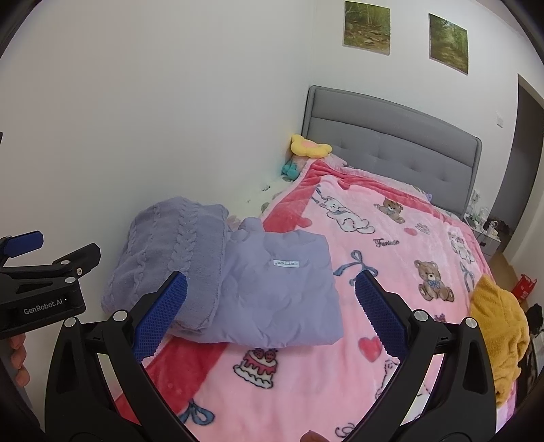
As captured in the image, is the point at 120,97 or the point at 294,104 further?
the point at 294,104

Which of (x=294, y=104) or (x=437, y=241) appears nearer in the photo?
(x=437, y=241)

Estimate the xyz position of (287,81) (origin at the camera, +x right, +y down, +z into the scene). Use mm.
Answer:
(81, -752, 964)

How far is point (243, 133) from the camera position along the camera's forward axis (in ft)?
2.583

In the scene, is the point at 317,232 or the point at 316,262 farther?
the point at 317,232

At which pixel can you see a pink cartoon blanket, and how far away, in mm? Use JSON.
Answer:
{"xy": [391, 258], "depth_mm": 683}

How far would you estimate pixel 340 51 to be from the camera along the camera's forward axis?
1122 millimetres

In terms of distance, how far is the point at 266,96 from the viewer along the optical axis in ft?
2.734

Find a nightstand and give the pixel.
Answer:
[490, 234]

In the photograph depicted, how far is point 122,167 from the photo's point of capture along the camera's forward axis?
0.367m

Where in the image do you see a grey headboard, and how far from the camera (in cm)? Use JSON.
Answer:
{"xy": [391, 136], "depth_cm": 121.3}

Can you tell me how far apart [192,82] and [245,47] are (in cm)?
29.9

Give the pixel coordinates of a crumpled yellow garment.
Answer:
[499, 326]

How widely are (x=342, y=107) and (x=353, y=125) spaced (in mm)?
152

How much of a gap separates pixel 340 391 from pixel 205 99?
83.3 centimetres

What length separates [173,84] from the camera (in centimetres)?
40.1

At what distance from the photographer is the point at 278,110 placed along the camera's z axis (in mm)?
996

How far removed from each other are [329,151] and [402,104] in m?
0.733

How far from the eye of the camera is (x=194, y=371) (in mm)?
322

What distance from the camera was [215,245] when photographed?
1.204 ft

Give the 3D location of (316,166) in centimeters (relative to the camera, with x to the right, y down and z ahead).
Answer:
(26.0, -31.0, 118.9)
